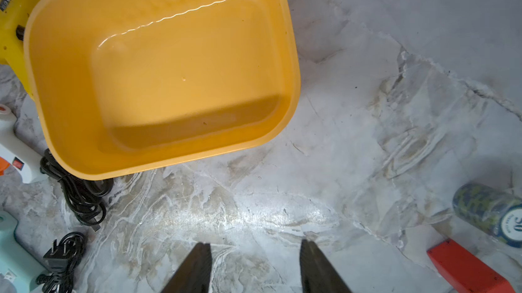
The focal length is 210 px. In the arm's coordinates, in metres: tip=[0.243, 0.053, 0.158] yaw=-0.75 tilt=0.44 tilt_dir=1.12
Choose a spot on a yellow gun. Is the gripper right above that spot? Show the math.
Yellow gun: at (8, 15)
Spot straight below the gripper: (275, 174)
Error right in the image: about -0.300 m
Error up in the image: about 0.168 m
Image right, in the arm's axes = (cos(yaw), sin(yaw)) = (cos(-0.75), sin(-0.75)) = (0.732, -0.682)
Image up, in the arm's axes = (-sin(yaw), cos(yaw)) = (0.682, 0.732)
Move = error right * image right + error up * image up = -0.300 * (0.732, -0.682) + 0.168 * (0.682, 0.732) = (-0.105, 0.328) m
New position = tip + move = (0.243, 0.053) + (-0.105, 0.328) = (0.138, 0.381) m
Distance to move = sqrt((-0.105)^2 + 0.328^2) = 0.344 m
Lined up (within 0.02 m)? 0.344 >= 0.02, so no
